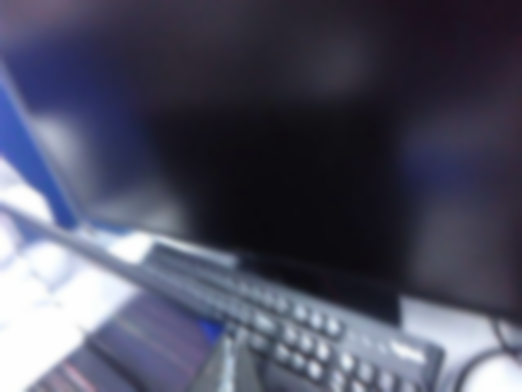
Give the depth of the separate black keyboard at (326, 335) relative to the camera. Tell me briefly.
Close to 384 millimeters.

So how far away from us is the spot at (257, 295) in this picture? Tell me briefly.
447 millimeters, roughly.

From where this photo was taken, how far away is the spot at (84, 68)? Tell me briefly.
367 millimeters, roughly.

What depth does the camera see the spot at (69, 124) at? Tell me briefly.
439 millimeters.

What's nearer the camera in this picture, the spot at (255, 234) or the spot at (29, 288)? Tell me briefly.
Should be the spot at (255, 234).

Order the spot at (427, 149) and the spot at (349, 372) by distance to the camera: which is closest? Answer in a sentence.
The nearer one is the spot at (427, 149).

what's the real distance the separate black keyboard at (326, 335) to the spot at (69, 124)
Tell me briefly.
~376 millimeters

